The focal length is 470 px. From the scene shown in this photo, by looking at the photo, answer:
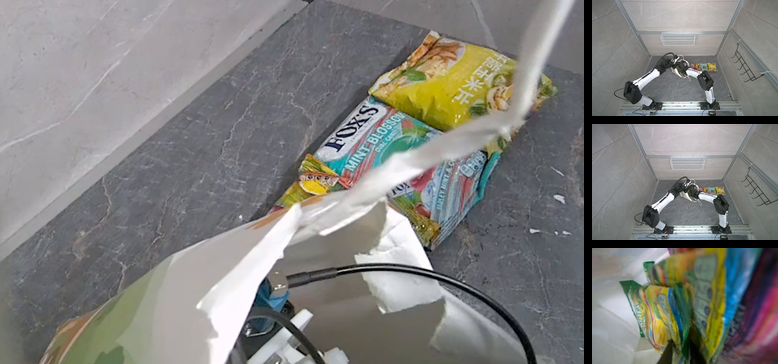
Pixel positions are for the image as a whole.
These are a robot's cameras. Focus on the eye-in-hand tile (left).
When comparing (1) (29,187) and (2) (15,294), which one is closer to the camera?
(2) (15,294)

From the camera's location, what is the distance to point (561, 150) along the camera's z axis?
53.7 cm

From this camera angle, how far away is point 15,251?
427mm

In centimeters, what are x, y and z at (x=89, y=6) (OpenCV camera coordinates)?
(-20.3, -16.2, 46.2)

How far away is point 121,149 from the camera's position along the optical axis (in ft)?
1.75

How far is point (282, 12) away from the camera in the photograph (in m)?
0.74

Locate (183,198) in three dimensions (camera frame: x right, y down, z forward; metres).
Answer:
(-0.116, 0.017, 0.483)

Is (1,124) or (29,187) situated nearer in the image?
(1,124)

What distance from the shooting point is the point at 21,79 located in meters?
0.42

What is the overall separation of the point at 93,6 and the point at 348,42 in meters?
0.33

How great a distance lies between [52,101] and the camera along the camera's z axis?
0.46 meters

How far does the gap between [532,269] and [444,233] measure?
0.241ft

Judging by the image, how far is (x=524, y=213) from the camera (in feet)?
1.58

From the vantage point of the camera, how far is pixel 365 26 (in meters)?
0.70

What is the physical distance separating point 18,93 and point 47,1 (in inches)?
3.25

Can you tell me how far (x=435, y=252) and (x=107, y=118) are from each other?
36.7 centimetres

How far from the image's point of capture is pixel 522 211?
0.48 m

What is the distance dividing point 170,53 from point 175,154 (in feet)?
0.42

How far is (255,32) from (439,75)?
275mm

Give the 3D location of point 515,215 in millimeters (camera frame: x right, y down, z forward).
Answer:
(193, 33, 479)
